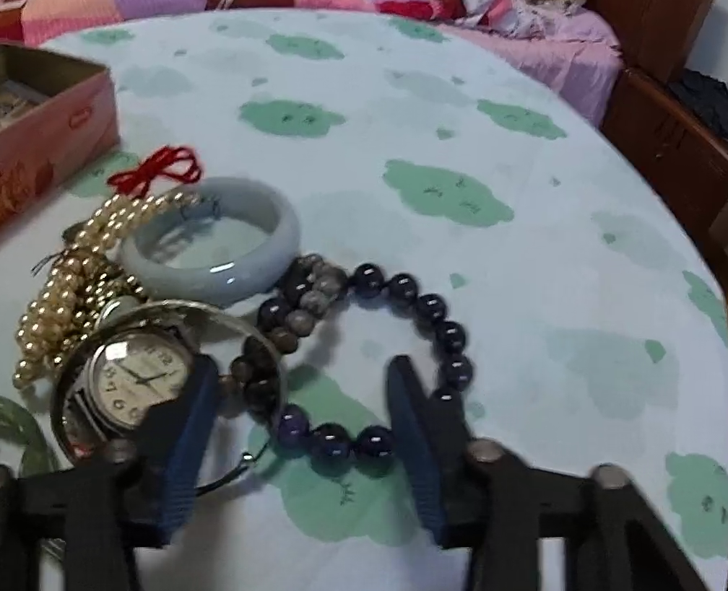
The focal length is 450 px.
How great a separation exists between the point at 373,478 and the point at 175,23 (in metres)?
0.416

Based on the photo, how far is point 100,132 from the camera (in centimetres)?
20.1

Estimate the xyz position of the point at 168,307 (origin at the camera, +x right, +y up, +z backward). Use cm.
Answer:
(-6.3, -0.5, -13.3)

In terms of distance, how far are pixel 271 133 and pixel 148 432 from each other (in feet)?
0.651

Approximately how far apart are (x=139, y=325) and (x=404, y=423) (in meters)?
0.084

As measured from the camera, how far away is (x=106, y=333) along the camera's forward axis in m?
0.120

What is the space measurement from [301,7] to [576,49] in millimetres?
832

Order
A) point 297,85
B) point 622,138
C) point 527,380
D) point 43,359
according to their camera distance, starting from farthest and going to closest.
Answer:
point 622,138
point 297,85
point 527,380
point 43,359

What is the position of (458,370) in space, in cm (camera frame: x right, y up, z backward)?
(3.3, -2.6, -15.1)

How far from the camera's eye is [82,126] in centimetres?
18.5

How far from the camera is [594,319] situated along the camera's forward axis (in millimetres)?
181

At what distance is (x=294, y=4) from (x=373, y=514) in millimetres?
921

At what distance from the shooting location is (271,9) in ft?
1.239

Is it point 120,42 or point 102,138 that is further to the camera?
point 120,42

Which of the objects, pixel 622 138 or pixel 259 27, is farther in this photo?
pixel 622 138

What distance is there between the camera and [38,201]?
6.94 inches

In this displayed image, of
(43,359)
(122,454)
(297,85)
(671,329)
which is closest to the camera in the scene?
(122,454)

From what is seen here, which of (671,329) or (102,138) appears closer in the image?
(671,329)

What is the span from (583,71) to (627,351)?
1.225m

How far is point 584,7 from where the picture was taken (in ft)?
3.778

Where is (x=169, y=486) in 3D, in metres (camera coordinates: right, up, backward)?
(-0.035, -0.037, -0.071)

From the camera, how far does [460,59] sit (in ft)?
1.137

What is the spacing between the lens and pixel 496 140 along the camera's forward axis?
26.6 centimetres
